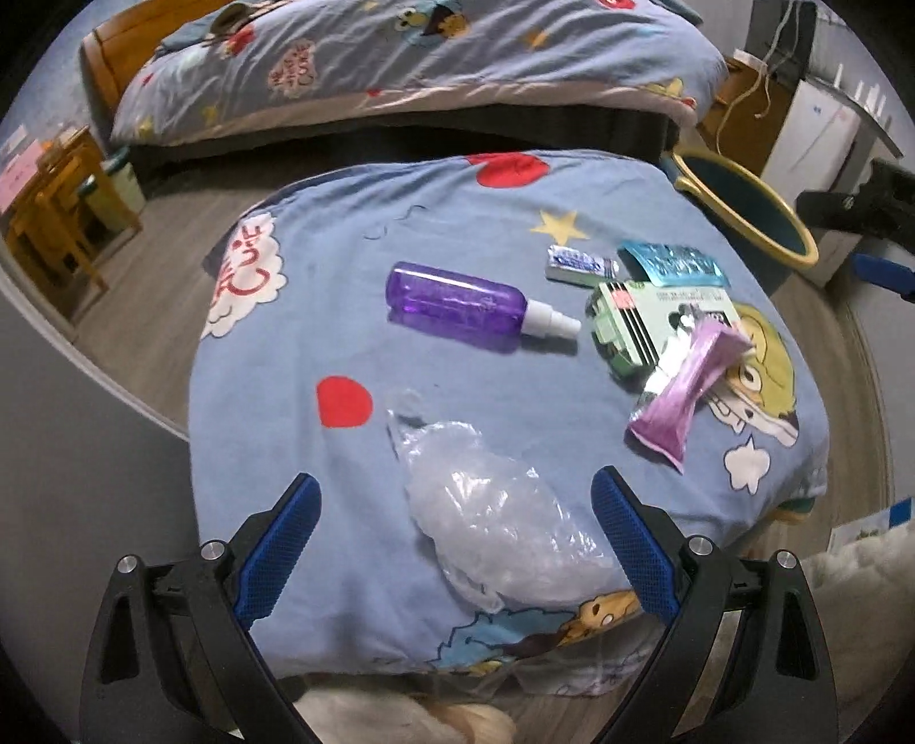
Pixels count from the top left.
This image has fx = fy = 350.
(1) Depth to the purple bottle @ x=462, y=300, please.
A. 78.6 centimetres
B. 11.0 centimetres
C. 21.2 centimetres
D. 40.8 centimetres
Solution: C
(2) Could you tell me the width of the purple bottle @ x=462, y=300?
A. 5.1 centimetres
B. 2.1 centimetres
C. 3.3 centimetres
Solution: C
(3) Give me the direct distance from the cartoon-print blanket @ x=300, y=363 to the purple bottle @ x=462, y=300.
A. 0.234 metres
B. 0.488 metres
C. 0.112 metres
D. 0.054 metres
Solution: C
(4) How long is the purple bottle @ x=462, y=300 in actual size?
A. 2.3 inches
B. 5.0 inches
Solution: B
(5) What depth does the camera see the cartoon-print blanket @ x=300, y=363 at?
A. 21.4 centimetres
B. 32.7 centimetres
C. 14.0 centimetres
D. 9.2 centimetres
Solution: A
